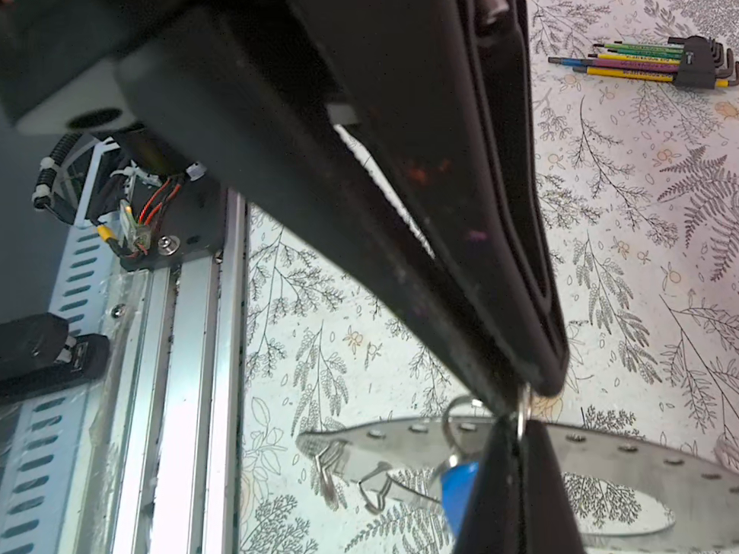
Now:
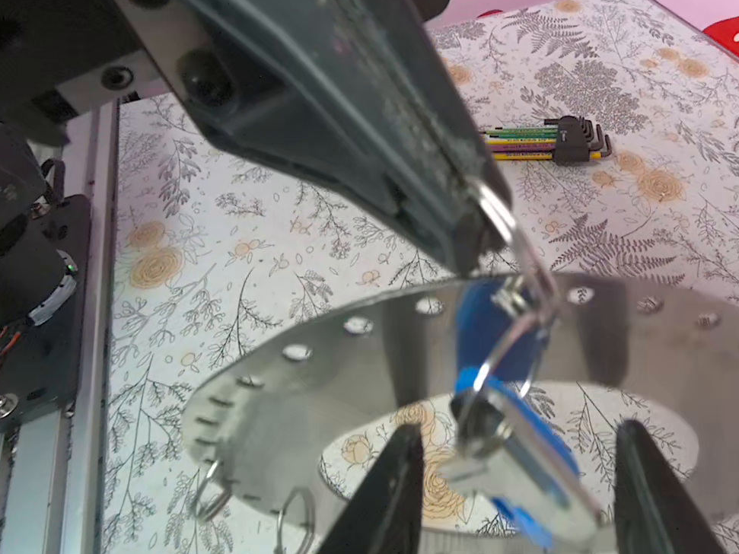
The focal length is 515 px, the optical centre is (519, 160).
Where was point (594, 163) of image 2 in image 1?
[719, 92]
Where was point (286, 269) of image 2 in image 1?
hidden
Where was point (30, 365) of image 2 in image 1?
[189, 214]
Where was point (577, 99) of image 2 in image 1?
[707, 17]
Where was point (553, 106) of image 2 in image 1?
[680, 22]
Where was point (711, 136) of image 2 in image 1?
out of view
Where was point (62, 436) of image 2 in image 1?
[214, 278]
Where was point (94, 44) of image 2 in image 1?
moved
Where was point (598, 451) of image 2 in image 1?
[690, 388]
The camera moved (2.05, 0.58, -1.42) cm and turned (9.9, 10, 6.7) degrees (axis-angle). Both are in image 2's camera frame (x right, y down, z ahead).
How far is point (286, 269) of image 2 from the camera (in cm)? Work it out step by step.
In image 1: hidden, so can't triangulate
Estimated depth ≈ 42.6 cm
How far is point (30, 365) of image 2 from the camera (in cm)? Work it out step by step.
In image 1: (189, 214)
Lens distortion: small, but non-square pixels can throw off triangulation
Estimated depth ≈ 35.2 cm
